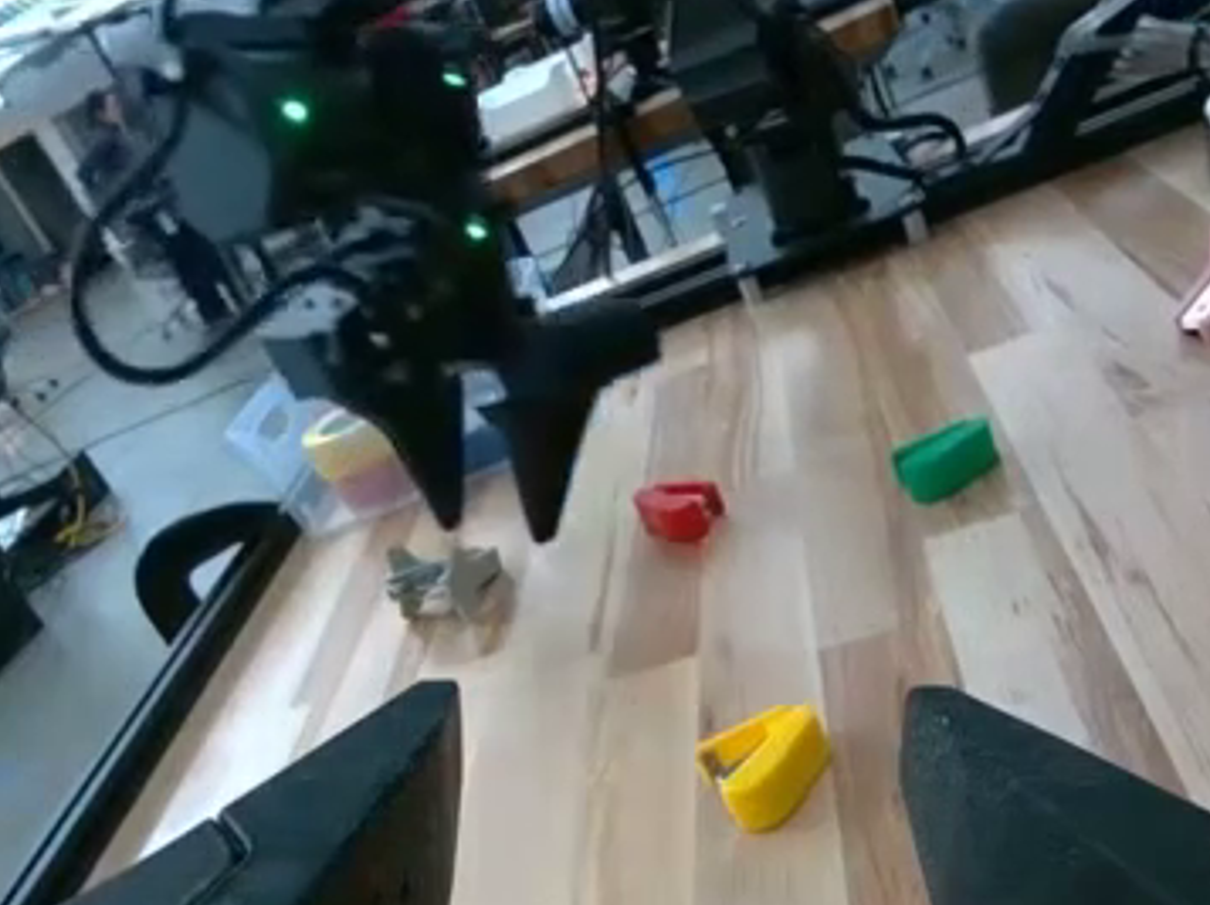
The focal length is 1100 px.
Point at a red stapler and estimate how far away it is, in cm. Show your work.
Pixel: (676, 510)
Edge pixels: (638, 511), (723, 511)
Size in pixels = 723 - 638 = 85 px
Physical size ≈ 3.8 cm
Depth = focal length × physical size / size in pixels = 1100 × 3.8 / 85 = 49.2 cm
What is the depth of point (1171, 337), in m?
0.459
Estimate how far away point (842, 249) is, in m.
0.701
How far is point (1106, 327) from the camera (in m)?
0.489
